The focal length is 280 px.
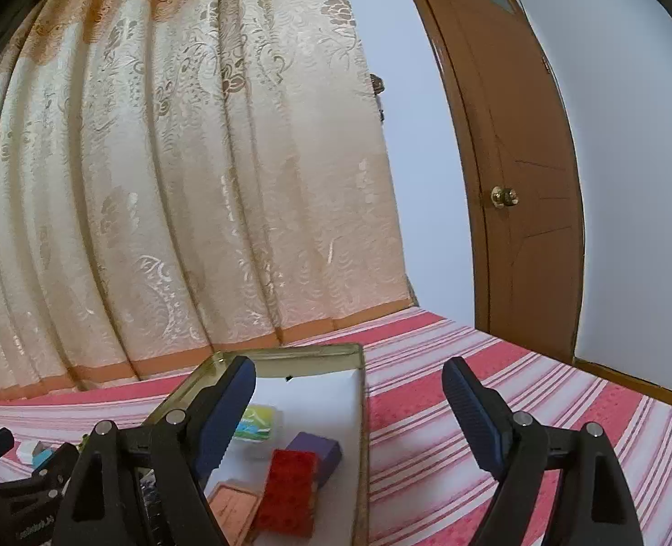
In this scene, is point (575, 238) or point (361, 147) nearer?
point (361, 147)

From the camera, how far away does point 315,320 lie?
46.2cm

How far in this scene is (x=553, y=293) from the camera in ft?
2.735

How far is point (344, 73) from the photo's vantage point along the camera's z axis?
0.381 m

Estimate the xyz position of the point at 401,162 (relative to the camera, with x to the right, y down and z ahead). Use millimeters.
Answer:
(137, -238, 556)

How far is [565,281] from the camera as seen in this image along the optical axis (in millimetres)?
870

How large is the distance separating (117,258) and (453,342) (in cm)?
51.8

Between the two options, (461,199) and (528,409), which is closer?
(528,409)

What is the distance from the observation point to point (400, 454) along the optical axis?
19.3cm

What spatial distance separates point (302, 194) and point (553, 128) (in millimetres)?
1090

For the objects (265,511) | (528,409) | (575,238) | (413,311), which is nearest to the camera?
(265,511)

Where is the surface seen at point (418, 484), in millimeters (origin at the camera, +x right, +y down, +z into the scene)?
(60, 157, 157)

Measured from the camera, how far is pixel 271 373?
1.090ft

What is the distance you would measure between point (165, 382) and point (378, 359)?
0.331 meters

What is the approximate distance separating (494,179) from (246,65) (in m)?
0.666

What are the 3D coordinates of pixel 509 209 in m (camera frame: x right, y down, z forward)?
(0.503, -0.189, 0.687)

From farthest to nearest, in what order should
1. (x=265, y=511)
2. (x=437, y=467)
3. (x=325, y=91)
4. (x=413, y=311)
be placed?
(x=413, y=311), (x=325, y=91), (x=437, y=467), (x=265, y=511)

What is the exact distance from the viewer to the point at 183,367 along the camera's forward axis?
39.3cm

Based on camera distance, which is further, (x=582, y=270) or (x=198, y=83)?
(x=582, y=270)

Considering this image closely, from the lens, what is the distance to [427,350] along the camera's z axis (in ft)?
1.186

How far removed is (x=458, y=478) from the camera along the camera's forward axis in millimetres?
152

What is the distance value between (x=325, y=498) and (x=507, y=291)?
775 millimetres

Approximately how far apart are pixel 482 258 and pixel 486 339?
37.9 cm
